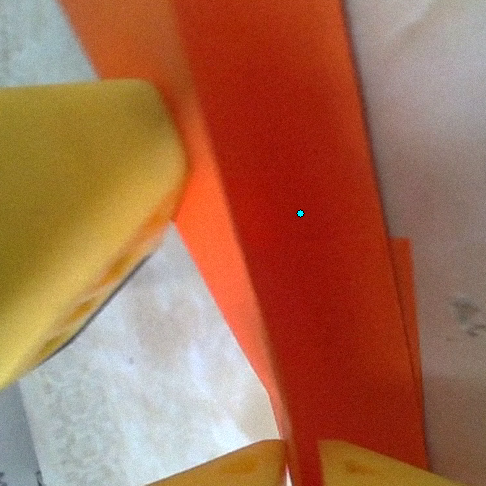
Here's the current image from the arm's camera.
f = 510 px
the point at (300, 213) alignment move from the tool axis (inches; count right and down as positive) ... (+0.0, -1.7)
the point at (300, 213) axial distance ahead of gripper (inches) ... 0.6
